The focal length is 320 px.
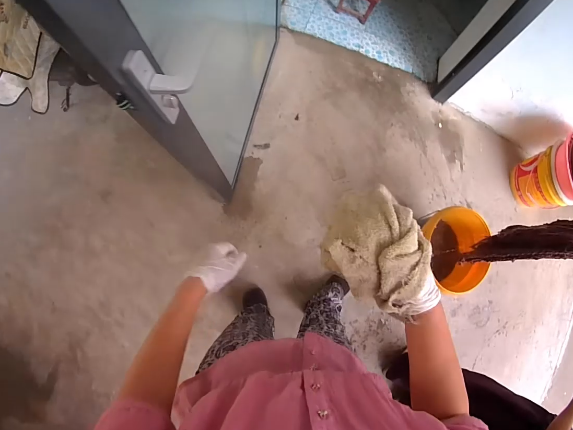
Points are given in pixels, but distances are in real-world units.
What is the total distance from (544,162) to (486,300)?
2.436 feet

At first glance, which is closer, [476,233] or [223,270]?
[223,270]

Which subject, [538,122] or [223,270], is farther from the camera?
[538,122]

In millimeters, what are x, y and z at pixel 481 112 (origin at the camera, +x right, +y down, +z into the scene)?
(1049, -528, 1418)

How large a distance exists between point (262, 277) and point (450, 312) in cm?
95.6

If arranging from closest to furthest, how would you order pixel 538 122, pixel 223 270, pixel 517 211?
1. pixel 223 270
2. pixel 538 122
3. pixel 517 211

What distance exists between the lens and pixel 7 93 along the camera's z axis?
29.67 inches

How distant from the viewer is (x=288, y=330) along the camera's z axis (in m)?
1.268

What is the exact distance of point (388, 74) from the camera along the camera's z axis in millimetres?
1484

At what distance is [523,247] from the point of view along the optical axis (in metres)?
0.702

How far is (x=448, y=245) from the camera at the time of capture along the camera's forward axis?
125.4cm

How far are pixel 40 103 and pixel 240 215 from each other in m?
1.058

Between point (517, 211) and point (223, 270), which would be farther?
point (517, 211)

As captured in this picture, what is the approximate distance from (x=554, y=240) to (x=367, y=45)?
1.320 meters

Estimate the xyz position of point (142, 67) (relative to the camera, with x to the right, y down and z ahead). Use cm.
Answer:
(-15.8, -16.7, 30.8)

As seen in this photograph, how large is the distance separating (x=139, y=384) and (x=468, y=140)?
5.713ft

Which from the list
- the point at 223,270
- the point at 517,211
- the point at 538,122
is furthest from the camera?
the point at 517,211

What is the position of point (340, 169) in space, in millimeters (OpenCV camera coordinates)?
(239, -197, 1391)

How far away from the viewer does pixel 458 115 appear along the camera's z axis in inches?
59.26

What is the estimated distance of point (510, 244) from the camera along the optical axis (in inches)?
30.01

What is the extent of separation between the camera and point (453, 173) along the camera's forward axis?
4.755 feet

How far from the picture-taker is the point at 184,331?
40.5cm

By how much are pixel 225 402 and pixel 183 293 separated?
0.639 ft
